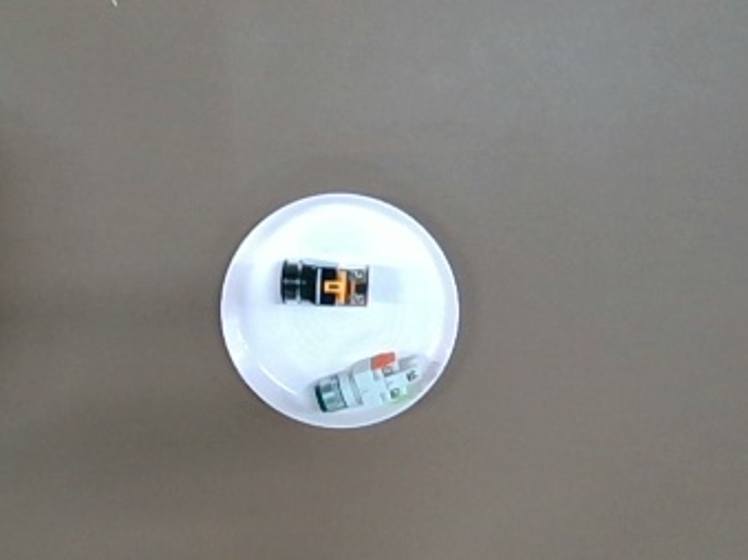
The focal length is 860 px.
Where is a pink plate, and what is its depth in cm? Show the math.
Location: (259, 349)
Edge pixels: (221, 311), (460, 311)
Size in the image = 460 - 221 = 239 px
True size ≈ 18.5 cm
Depth = focal length × true size / size in the image = 860 × 18.5 / 239 = 66.6 cm
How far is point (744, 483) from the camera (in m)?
0.698
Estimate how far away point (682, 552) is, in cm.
70.8
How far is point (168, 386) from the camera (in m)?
0.693
